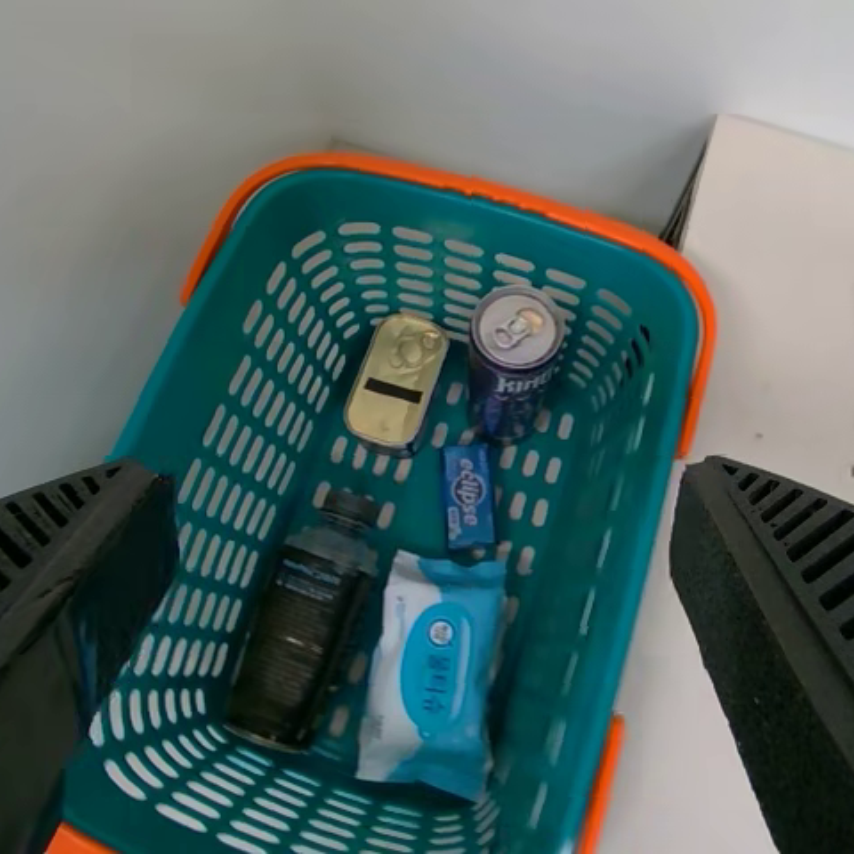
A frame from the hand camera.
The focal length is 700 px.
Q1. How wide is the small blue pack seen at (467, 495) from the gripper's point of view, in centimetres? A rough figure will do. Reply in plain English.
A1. The width across the small blue pack seen at (467, 495) works out to 3 cm.

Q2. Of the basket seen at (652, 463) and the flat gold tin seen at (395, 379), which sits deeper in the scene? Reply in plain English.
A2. Measured from the camera, the farther of the basket seen at (652, 463) and the flat gold tin seen at (395, 379) is the flat gold tin.

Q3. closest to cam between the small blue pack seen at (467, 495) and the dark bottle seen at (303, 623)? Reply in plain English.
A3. Between the dark bottle seen at (303, 623) and the small blue pack seen at (467, 495), the nearer to the camera turns out to be the dark bottle.

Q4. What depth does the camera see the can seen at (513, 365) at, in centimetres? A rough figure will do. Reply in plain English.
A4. Along the camera's viewing axis, the can seen at (513, 365) is 40 cm out.

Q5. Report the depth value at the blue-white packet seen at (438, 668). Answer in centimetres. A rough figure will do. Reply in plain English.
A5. The distance between the lens and the blue-white packet seen at (438, 668) is 44 cm.

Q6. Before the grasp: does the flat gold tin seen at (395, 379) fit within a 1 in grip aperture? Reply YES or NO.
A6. NO.

